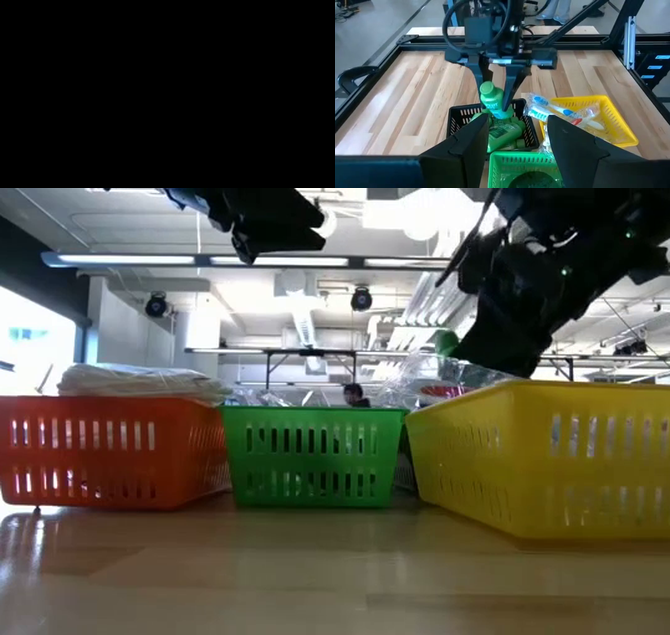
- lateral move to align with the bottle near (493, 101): Left 0.026 meters
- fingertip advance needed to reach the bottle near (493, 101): 0.142 meters
